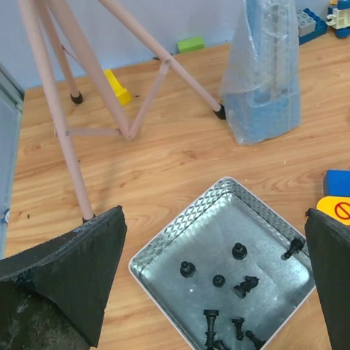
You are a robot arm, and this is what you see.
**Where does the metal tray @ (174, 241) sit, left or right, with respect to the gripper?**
left

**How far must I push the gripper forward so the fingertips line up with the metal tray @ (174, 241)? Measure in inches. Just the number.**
4.7

